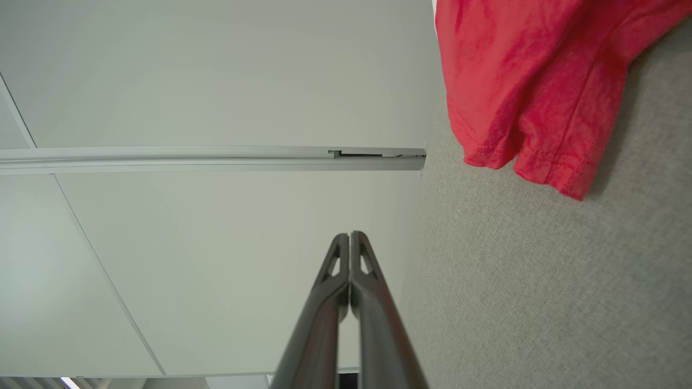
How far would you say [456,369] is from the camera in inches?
11.04

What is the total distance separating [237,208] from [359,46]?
0.453 metres

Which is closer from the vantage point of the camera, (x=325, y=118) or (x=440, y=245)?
(x=440, y=245)

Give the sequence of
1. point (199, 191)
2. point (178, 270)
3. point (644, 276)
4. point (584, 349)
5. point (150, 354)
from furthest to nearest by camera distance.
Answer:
point (150, 354) → point (178, 270) → point (199, 191) → point (584, 349) → point (644, 276)

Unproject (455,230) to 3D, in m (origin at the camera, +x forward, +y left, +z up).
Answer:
(0.299, -0.122, -0.016)

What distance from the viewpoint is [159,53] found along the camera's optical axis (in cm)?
51.0

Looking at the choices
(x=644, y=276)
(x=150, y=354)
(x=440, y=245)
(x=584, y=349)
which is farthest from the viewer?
(x=150, y=354)

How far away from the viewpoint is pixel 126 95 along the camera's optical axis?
0.541 meters

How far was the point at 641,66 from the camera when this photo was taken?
0.113 meters

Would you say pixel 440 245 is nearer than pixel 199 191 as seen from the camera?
Yes

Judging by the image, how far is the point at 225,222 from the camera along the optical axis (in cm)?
67.5

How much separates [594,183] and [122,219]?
2.829 ft

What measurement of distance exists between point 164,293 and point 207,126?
1.695ft

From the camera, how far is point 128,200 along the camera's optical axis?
63.7 cm

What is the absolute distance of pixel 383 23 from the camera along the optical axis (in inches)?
20.59

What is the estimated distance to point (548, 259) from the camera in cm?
16.5

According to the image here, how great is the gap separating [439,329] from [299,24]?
1.953 ft

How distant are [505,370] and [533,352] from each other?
38 millimetres

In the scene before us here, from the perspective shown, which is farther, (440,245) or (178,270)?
(178,270)

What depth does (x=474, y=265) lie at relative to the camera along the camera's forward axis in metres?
0.252

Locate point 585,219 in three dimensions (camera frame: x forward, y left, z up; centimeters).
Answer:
(14.1, -12.9, -0.2)

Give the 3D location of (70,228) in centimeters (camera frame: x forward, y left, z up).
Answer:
(67.0, 71.4, -3.1)
